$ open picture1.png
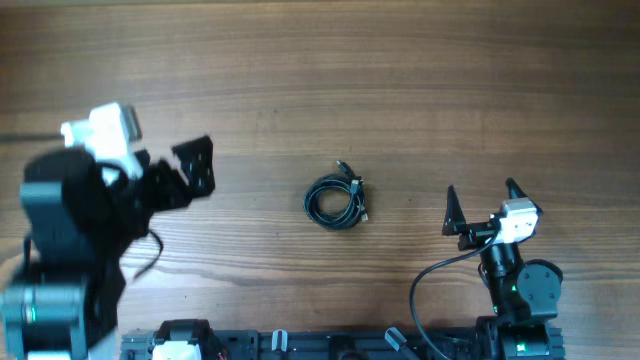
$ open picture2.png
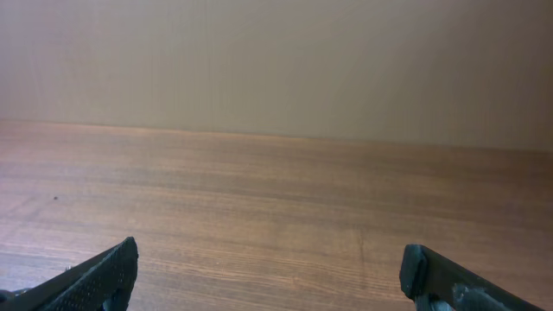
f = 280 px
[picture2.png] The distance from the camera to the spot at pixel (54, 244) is 34 cm.
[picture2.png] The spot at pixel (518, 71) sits 51 cm from the camera.
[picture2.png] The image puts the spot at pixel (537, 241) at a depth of 35 cm.
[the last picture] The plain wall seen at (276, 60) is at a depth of 56 cm.
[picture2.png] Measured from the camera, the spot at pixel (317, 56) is 55 cm away.
